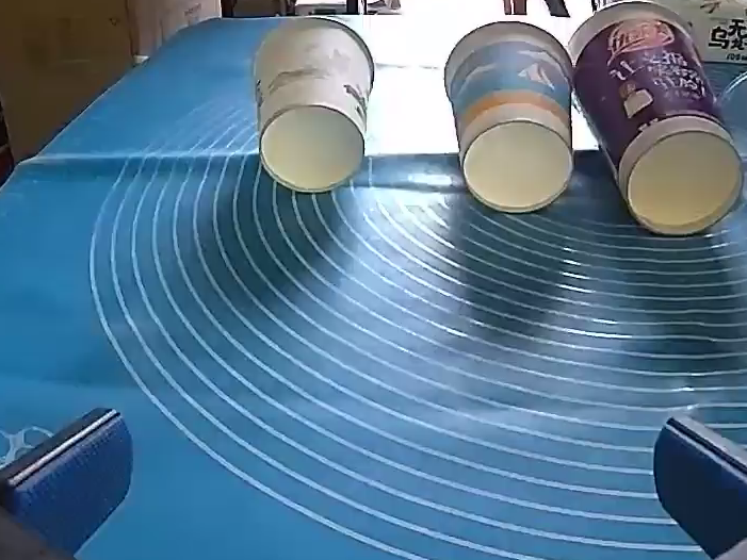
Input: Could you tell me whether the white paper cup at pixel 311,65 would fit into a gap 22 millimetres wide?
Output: no
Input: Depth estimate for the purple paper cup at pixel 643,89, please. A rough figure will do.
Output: Approximately 345 millimetres.
